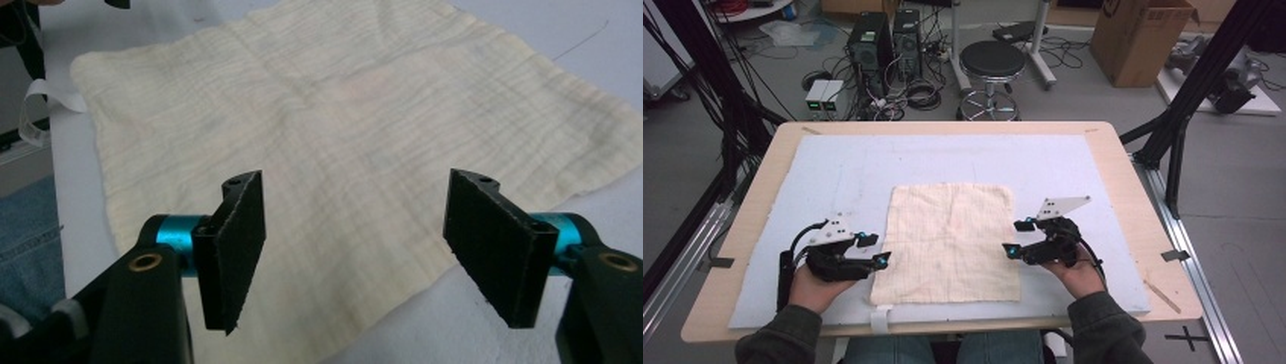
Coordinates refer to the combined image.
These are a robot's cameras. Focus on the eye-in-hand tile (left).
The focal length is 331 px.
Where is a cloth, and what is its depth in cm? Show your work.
Position in the image: (334, 129)
Endpoints: (112, 231), (613, 99)
Apparent size = sqrt((613 - 112)^2 + (231 - 99)^2) = 518 px
True size: about 30.6 cm
Depth = focal length * true size / apparent size = 331 * 30.6 / 518 = 19.6 cm
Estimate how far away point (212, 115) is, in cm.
23.4
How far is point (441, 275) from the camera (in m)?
0.150
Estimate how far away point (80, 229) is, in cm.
19.2
